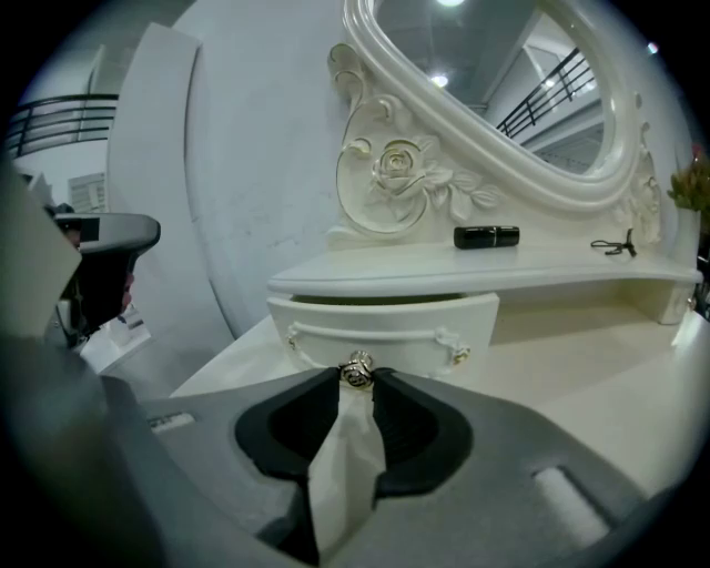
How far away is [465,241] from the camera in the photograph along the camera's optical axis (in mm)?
142

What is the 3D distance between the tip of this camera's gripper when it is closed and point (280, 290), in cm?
8.1

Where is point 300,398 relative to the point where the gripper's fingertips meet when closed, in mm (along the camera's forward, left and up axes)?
(-41, 19, 0)

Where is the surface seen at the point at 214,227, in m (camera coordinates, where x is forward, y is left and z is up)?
(0.372, 0.397, 0.153)

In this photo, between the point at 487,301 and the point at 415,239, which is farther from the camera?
the point at 415,239

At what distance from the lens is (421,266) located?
0.369 feet

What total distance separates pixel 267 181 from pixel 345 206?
0.659ft

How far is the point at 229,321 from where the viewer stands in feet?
1.673

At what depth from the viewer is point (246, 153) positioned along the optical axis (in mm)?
268

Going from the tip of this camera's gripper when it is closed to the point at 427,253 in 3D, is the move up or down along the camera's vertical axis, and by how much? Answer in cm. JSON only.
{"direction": "up", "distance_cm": 8.1}

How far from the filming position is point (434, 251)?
6.21 inches

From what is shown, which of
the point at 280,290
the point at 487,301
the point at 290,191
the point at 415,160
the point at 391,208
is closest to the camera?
the point at 487,301

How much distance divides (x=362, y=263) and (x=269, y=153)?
315mm

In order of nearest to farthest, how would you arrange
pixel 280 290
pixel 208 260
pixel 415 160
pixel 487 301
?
1. pixel 487 301
2. pixel 280 290
3. pixel 415 160
4. pixel 208 260

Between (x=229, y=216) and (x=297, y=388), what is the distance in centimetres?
45.3

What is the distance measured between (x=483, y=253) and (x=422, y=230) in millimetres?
92

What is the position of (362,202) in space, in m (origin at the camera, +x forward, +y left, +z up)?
(0.212, -0.007, 0.108)

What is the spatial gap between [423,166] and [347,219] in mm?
117

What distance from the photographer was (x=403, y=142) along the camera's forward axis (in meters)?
0.160

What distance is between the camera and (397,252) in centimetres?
17.2

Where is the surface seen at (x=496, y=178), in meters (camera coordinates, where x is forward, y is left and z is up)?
(0.145, -0.167, 0.125)

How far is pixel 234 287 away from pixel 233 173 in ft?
1.011

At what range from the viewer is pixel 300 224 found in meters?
0.294

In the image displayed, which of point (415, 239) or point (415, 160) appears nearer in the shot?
point (415, 160)

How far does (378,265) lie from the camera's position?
0.428ft

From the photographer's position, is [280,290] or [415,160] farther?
[415,160]

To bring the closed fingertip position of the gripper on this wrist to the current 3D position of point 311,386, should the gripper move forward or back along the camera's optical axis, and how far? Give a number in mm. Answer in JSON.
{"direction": "back", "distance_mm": 30}
